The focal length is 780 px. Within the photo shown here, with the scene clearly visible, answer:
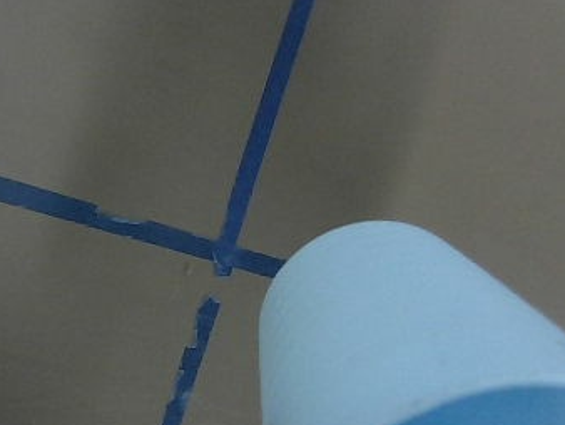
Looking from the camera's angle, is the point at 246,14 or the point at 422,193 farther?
the point at 422,193

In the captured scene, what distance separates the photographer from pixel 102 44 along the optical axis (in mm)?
319

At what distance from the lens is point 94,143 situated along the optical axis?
0.32 metres

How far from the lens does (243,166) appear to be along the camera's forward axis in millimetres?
355

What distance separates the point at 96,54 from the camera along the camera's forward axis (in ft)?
1.04

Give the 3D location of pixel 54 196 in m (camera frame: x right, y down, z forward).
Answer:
(-0.096, -0.007, 0.321)

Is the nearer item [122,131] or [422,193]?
[122,131]

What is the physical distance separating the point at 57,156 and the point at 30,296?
0.201ft

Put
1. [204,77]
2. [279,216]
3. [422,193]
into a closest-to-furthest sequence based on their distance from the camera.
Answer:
[204,77] < [279,216] < [422,193]

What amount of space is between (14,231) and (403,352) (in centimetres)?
22.2

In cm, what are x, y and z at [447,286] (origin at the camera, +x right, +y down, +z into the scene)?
(3.3, 1.5, 16.1)

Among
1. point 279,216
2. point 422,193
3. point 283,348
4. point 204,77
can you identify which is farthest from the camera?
point 422,193

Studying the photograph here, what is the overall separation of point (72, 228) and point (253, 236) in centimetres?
8.4

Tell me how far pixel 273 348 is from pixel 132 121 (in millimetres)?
180

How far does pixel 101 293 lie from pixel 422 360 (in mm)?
226

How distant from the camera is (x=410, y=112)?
387mm

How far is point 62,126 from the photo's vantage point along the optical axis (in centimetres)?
31.7

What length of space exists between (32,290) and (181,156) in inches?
3.41

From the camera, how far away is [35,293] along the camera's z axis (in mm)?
324

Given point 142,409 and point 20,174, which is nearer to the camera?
point 20,174

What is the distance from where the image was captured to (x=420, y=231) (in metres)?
0.19

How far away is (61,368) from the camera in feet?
1.10

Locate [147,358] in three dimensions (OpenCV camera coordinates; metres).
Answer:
(-0.062, 0.067, 0.351)
